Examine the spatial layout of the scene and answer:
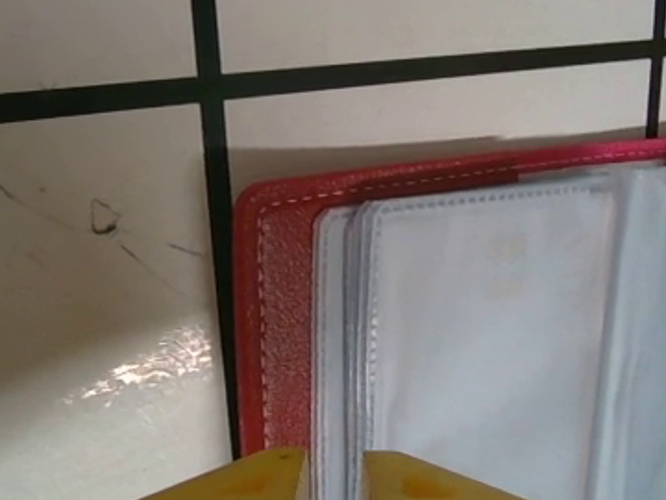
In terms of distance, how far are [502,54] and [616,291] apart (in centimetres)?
5.6

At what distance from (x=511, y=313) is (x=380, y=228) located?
35 millimetres

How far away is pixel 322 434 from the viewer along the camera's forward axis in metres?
0.127

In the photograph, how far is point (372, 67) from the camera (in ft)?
0.403

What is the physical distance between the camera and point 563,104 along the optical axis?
0.476 ft

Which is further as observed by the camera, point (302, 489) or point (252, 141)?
point (252, 141)

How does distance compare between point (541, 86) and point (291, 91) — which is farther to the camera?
point (541, 86)

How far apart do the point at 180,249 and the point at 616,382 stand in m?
0.102

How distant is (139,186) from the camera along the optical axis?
0.359 ft

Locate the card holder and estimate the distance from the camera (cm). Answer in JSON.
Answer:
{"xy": [533, 325], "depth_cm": 14.2}

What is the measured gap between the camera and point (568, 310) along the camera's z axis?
0.482 ft

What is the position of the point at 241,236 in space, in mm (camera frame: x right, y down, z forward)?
(-14, -2, 115)

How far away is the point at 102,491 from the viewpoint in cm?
11.9

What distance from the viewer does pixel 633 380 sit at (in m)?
0.164

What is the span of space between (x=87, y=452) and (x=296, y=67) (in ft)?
0.228

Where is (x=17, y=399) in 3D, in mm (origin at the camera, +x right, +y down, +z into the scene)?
(-47, 22, 109)

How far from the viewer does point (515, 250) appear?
13.5 centimetres

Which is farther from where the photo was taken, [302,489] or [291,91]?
[291,91]
